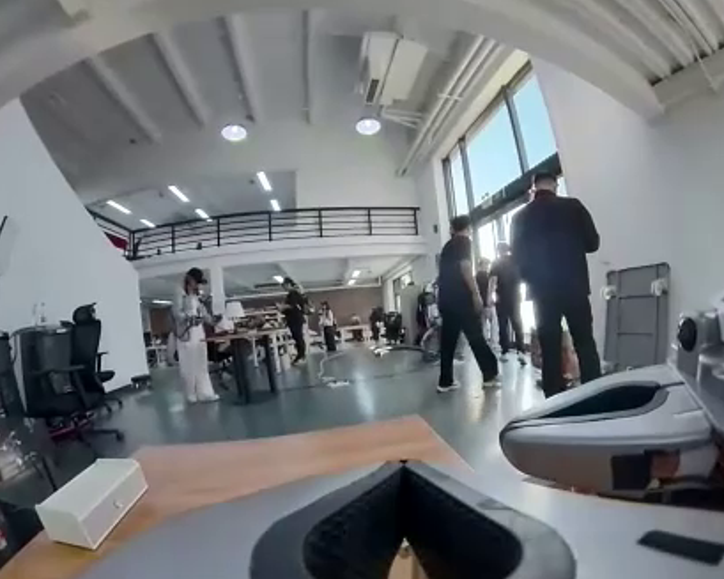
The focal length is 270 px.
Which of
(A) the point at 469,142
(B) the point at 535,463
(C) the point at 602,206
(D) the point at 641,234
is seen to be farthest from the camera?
(A) the point at 469,142

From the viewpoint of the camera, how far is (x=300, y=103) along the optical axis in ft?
19.071

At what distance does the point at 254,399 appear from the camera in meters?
2.799

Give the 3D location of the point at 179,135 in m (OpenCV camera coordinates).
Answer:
(-4.638, -3.978, 5.897)

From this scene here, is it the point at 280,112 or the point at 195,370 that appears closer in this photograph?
the point at 195,370

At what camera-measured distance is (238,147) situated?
6.230 meters

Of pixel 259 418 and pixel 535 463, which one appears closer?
pixel 535 463

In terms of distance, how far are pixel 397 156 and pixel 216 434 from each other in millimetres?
7020

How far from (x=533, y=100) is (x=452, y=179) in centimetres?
263.0

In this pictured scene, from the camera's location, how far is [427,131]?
17.494ft

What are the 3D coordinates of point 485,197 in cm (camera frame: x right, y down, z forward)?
(222.7, -176.4, 456.1)

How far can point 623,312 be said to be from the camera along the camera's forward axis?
1.777m

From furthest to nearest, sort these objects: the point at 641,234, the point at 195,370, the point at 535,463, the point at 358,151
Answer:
1. the point at 358,151
2. the point at 195,370
3. the point at 641,234
4. the point at 535,463

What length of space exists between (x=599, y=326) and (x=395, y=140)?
647.9 centimetres

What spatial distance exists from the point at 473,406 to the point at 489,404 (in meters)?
0.144

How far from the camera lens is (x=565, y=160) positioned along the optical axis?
2.472 metres

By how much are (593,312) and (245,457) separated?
3.078 metres

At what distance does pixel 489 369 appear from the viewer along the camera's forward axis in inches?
97.48

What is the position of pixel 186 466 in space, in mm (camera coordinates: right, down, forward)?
(-518, 477, 601)

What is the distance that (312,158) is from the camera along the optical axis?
6.518 m

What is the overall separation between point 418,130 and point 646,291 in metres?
5.413

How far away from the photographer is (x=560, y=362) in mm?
1424

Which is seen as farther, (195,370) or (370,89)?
(370,89)
